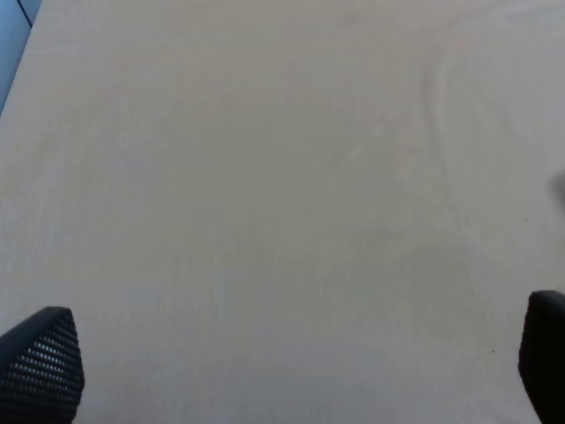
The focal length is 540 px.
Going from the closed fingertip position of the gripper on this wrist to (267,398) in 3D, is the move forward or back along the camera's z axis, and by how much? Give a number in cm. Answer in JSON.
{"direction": "forward", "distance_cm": 22.8}

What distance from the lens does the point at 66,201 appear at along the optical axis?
17.32 inches

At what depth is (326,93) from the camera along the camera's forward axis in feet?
1.644

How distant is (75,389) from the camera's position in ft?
0.385

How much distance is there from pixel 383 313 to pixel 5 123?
373 millimetres

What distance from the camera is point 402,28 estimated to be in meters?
0.548

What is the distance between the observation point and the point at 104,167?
1.506 ft

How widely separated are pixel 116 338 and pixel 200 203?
122mm

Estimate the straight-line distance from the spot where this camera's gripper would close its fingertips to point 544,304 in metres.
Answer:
0.051

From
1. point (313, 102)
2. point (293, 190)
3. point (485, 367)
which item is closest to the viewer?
point (485, 367)

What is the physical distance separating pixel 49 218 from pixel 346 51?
0.313 meters

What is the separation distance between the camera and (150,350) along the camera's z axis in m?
0.368

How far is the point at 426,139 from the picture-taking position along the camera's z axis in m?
0.465

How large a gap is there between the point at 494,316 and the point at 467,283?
0.029 m

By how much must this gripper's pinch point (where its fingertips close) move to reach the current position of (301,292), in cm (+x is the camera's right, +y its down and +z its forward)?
(0.8, 3.0, 26.8)

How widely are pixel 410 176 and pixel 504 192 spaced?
0.240ft

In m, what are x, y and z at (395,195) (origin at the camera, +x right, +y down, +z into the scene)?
(0.088, -0.014, 0.433)

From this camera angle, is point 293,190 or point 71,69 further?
point 71,69

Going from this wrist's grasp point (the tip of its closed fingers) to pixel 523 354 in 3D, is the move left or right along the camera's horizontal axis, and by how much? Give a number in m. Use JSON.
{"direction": "right", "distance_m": 0.049}

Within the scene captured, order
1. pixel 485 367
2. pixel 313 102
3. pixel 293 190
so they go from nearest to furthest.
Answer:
1. pixel 485 367
2. pixel 293 190
3. pixel 313 102

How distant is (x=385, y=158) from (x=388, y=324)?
0.149m

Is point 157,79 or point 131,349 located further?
point 157,79

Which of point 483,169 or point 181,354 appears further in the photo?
point 483,169

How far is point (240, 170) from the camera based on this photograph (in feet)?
1.484

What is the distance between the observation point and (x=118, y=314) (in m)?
0.383

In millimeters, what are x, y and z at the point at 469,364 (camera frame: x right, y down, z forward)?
(121, 99, 356)

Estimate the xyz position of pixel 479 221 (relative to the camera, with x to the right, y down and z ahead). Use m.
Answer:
(0.150, 0.006, 0.417)
